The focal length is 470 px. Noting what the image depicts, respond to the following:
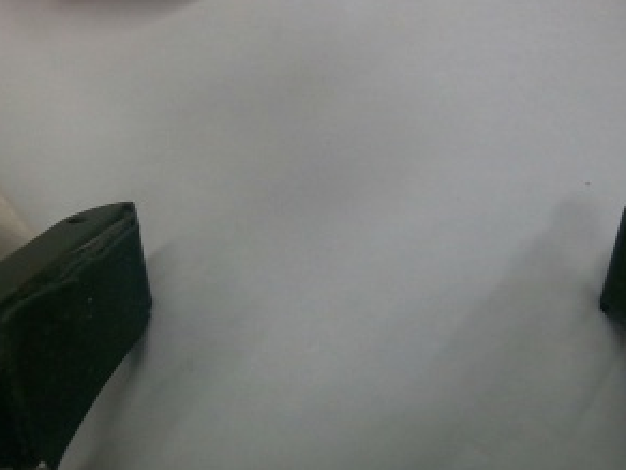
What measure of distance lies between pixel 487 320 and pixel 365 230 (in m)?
0.03

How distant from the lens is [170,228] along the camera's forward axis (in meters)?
0.10

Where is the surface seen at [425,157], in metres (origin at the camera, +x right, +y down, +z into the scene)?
(0.027, -0.018, 0.109)

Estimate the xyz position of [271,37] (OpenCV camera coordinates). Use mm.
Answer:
(-11, -53, 125)

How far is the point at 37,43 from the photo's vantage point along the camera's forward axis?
12.7 cm

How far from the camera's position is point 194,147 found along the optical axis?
113 mm

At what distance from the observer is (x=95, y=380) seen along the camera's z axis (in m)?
0.07

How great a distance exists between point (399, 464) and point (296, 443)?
0.76 inches

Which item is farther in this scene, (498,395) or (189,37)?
(189,37)

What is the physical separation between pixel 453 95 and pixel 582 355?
6.8cm

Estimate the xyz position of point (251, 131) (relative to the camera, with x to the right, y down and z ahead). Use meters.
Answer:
(-0.015, -0.025, 0.114)

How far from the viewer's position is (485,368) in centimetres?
9.0

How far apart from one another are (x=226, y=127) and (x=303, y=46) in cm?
3.2

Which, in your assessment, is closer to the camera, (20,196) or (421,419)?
(421,419)

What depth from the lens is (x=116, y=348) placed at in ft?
0.26

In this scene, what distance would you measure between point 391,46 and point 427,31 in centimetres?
1.2

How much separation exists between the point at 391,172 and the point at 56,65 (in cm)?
9.0

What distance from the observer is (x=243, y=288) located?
0.325 feet

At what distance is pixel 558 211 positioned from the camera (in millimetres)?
102

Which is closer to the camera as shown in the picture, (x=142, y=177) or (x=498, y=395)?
(x=498, y=395)

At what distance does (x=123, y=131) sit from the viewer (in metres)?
0.12
